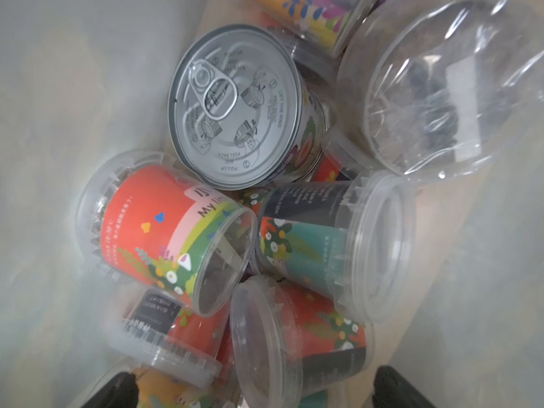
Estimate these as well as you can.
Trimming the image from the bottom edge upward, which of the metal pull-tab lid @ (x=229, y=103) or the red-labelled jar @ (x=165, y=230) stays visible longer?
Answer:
The metal pull-tab lid.
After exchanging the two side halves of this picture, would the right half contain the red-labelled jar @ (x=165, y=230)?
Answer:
Yes.
